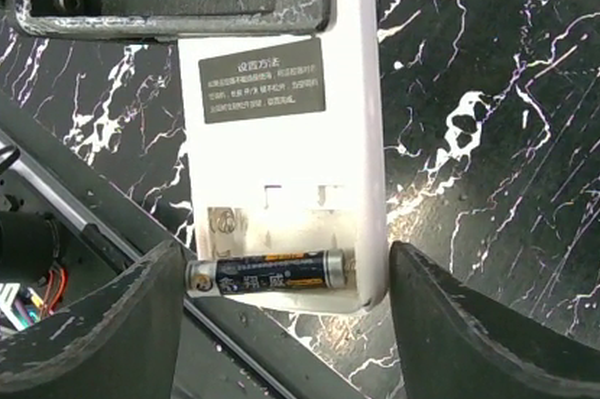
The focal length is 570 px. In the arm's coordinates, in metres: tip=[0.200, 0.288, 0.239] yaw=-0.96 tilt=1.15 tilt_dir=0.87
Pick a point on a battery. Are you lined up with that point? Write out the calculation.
Battery: pixel (305, 271)
Going straight down, the gripper lands at: (289, 257)
Gap right in the picture ≈ 0.008 m
Gap up in the picture ≈ -0.004 m
Picture right, in the arm's axes = (cos(yaw), sin(yaw)) = (cos(-0.96), sin(-0.96)) = (0.574, -0.819)
Picture up, in the arm's axes = (-sin(yaw), cos(yaw)) = (0.819, 0.574)
Move = gap right × picture right + gap up × picture up = 0.008 × (0.574, -0.819) + (-0.004) × (0.819, 0.574) = (0.001, -0.009) m
Goal = tip + move = (0.200, 0.288) + (0.001, -0.009) = (0.201, 0.279) m
Distance to move = √(0.001² + (-0.009)²) = 0.009 m
Lined up (within 0.02 m)? 0.009 < 0.02, so yes
